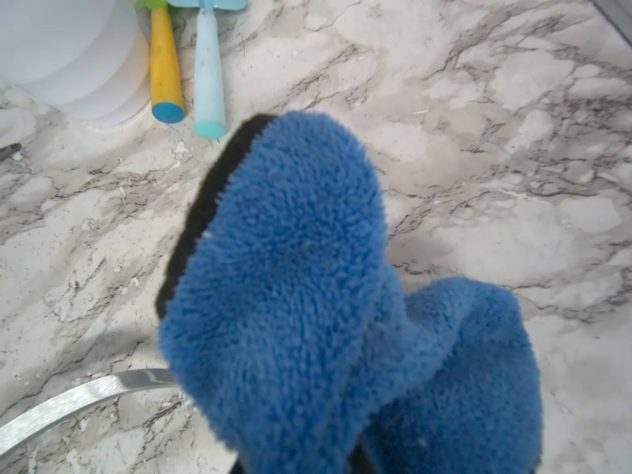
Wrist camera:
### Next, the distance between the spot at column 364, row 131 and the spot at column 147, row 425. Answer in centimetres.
25 centimetres

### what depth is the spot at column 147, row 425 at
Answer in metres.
0.17 metres

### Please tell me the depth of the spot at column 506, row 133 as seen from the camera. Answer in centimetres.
20 centimetres

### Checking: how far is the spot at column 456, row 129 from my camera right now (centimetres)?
20 centimetres

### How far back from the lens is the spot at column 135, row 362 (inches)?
7 inches

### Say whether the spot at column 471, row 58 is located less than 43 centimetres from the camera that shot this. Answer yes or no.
Yes

